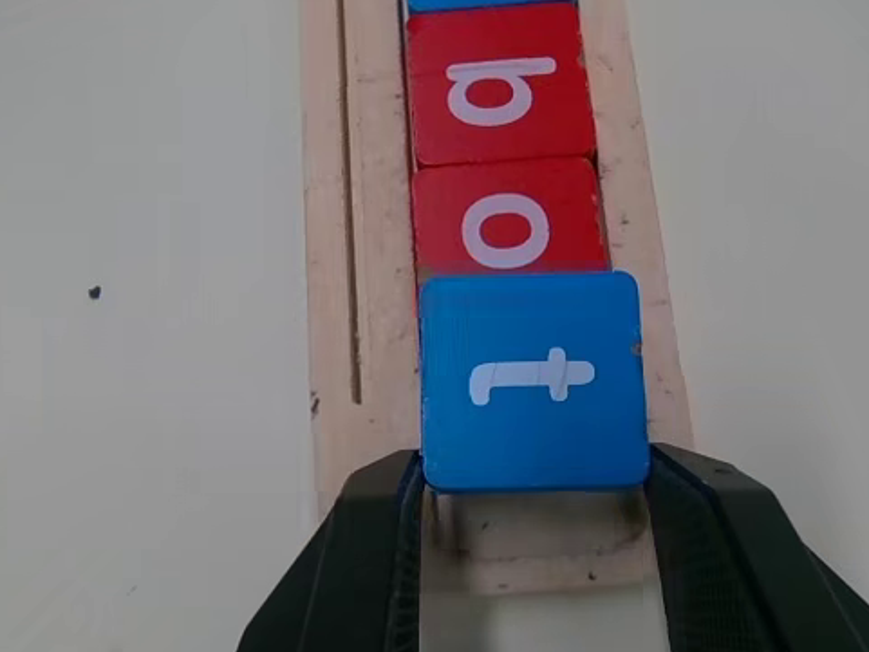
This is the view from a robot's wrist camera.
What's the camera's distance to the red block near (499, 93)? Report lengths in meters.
0.125
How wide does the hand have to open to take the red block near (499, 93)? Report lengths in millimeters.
31
